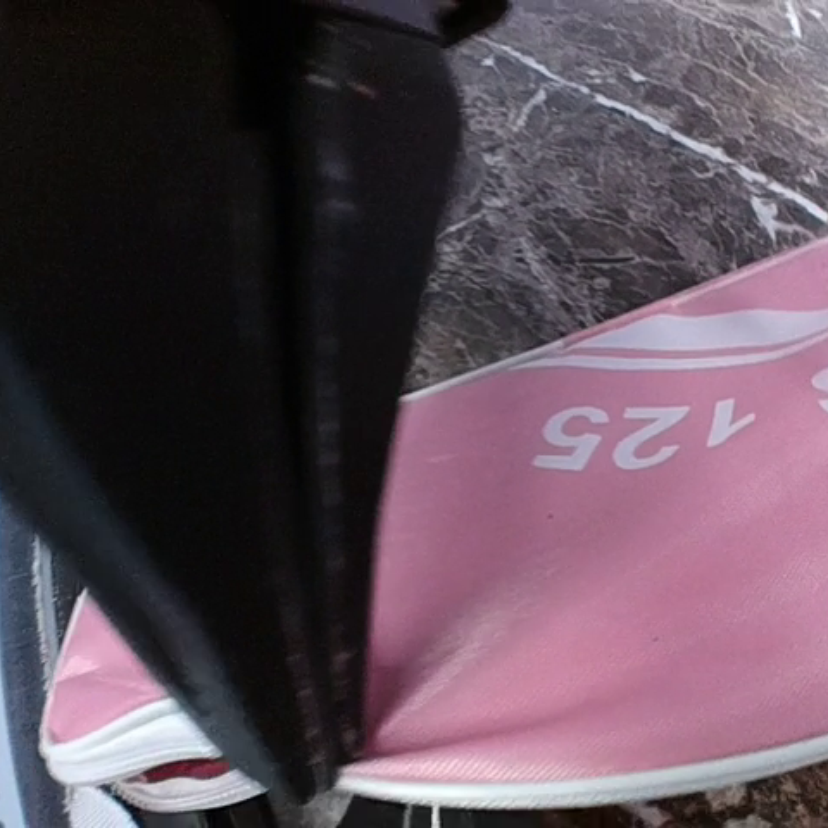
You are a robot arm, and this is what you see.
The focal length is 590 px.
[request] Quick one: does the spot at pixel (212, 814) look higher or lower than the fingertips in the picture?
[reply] Lower
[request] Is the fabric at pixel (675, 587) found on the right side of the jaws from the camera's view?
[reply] Yep
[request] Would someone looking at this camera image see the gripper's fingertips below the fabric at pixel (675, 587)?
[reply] Yep
